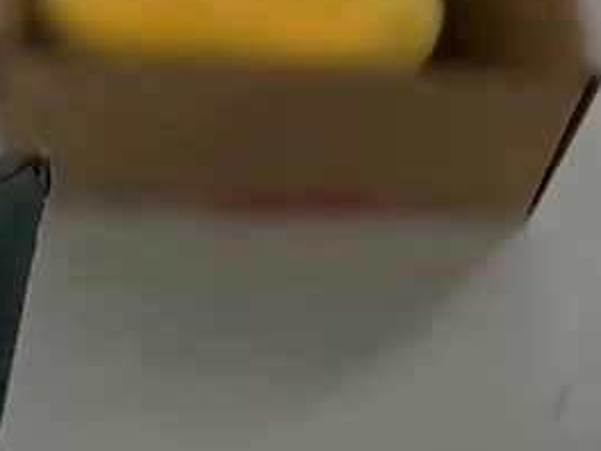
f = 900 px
### The spot at column 1, row 203 — depth, in cm?
8.7

### Is the camera more than 10 centimeters away from the spot at column 499, row 297?
yes

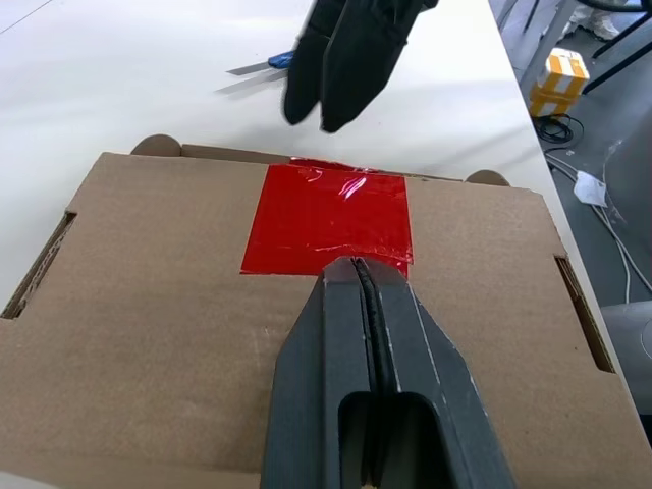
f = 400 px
### The spot at column 362, row 301 — depth, in cm?
7.0

### Is the camera more than 4.4 centimeters away from the spot at column 525, row 381?
yes

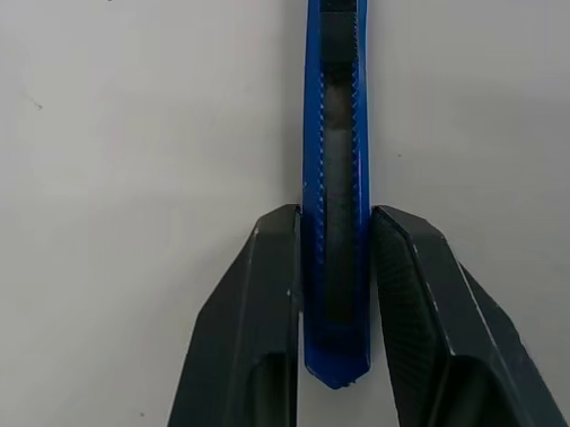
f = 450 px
### The spot at column 204, row 63 — depth, in cm?
11.0

### Is the camera more than 4.7 centimeters away from the spot at column 393, row 367?
yes

